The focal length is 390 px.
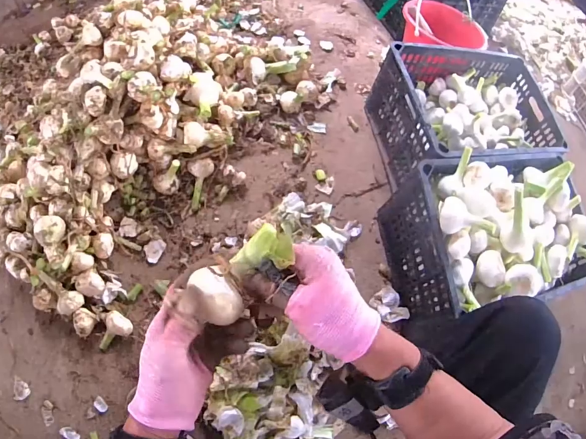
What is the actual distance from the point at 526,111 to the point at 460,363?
778mm

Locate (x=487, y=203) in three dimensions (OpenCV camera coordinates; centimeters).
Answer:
(34.1, -2.6, 60.8)

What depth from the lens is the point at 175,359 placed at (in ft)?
0.873

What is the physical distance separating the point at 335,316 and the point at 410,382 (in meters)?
0.095

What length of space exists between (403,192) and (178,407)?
0.618 metres

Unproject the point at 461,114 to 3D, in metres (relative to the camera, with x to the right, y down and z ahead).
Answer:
(0.419, -0.248, 0.850)

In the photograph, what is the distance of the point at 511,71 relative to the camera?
88.4 centimetres

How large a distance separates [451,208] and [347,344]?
1.278 feet

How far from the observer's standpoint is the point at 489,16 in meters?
1.115

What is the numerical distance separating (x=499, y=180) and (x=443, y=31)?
1.855 ft

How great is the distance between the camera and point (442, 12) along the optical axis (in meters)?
0.969

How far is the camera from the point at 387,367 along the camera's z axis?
30.0 cm

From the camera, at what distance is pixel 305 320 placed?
289mm

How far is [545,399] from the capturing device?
804 mm

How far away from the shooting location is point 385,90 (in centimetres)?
85.4

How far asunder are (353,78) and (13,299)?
3.391 ft

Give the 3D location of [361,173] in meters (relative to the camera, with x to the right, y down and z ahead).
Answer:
(0.165, -0.107, 0.900)

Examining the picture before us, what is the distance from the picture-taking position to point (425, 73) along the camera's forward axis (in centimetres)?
87.8
